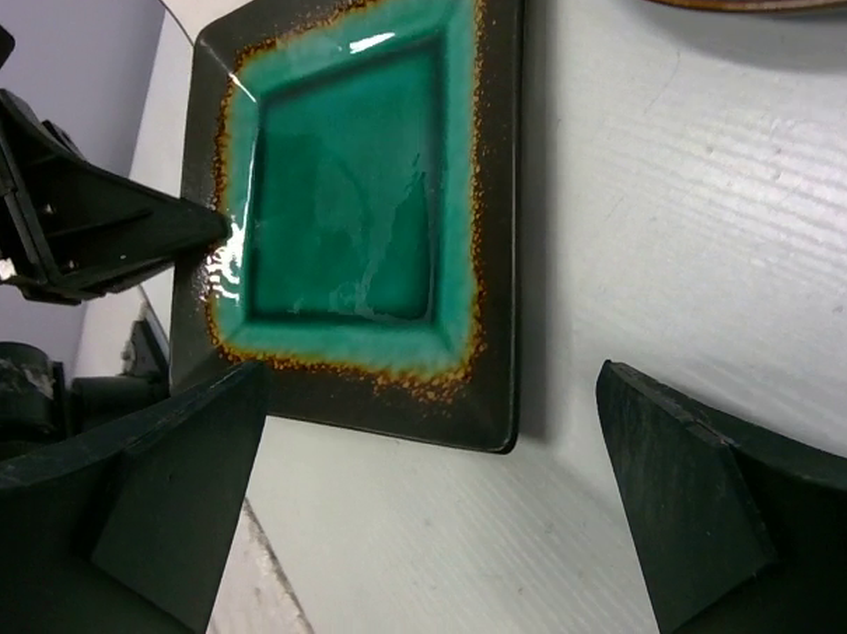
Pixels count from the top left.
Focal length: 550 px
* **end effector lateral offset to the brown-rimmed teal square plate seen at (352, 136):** 0.036 metres left
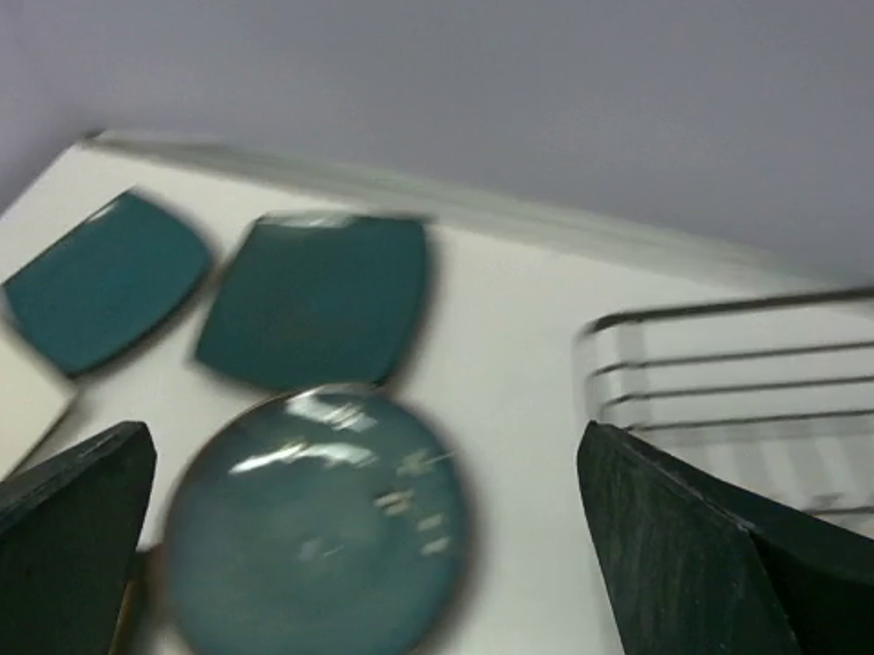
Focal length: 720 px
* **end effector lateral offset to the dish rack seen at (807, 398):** 0.272 metres right
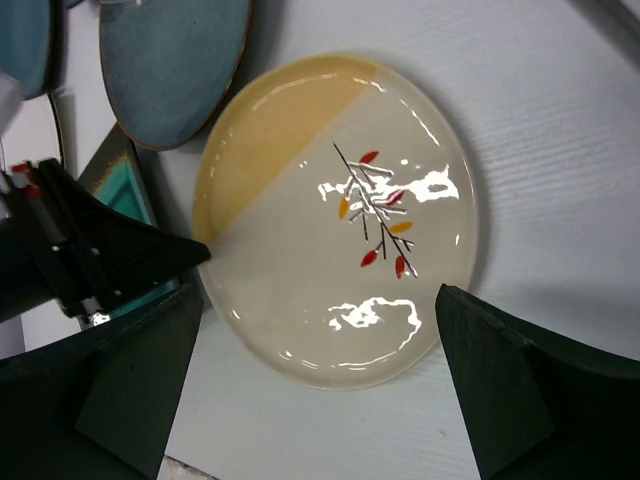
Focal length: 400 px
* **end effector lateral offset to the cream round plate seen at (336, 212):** 0.012 metres right
